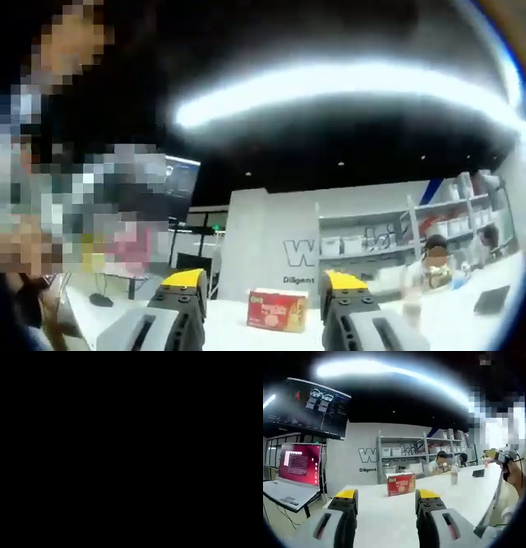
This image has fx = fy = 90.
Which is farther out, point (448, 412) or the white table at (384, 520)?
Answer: Point (448, 412).
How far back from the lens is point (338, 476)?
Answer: About 223 centimeters.
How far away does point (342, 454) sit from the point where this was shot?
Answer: About 239 centimeters.
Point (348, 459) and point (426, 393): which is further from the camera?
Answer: Point (348, 459).
